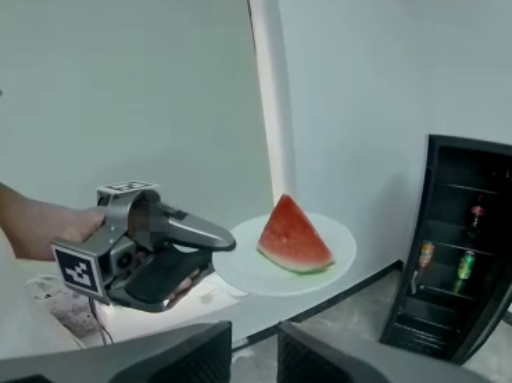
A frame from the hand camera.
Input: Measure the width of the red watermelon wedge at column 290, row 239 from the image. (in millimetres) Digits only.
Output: 63
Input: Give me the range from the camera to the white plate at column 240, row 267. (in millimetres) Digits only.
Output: 201
